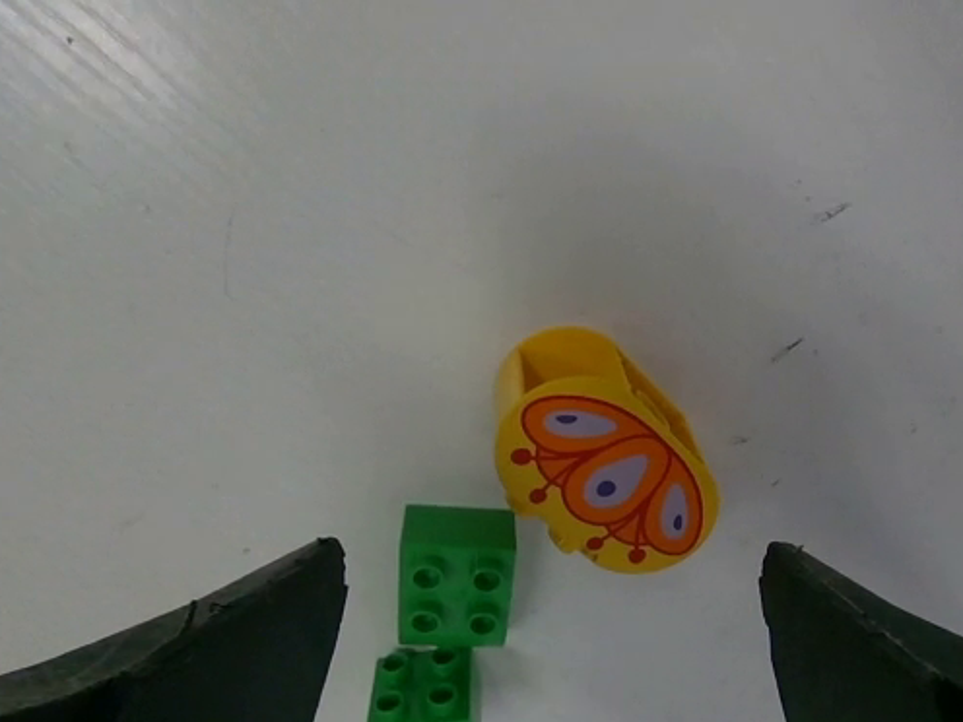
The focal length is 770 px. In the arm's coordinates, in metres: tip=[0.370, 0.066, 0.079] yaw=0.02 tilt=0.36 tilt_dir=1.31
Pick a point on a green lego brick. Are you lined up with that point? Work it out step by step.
Green lego brick: pixel (426, 693)
Going straight down, the gripper lands at: (539, 465)
Offset right in the picture ~ -0.036 m
Offset up in the picture ~ -0.083 m
Picture right, in the arm's axes = (cos(yaw), sin(yaw)) = (cos(0.02), sin(0.02)) = (1.000, 0.020)
Picture up, in the arm's axes = (-sin(yaw), cos(yaw)) = (-0.020, 1.000)
Move = offset right * picture right + offset up * picture up = -0.036 * (1.000, 0.020) + (-0.083) * (-0.020, 1.000) = (-0.034, -0.084) m
New position = tip + move = (0.370, 0.066) + (-0.034, -0.084) = (0.336, -0.018) m
Length of the move = sqrt((-0.034)**2 + (-0.084)**2) = 0.091 m
Lined up (within 0.02 m)? 0.091 >= 0.02, so no
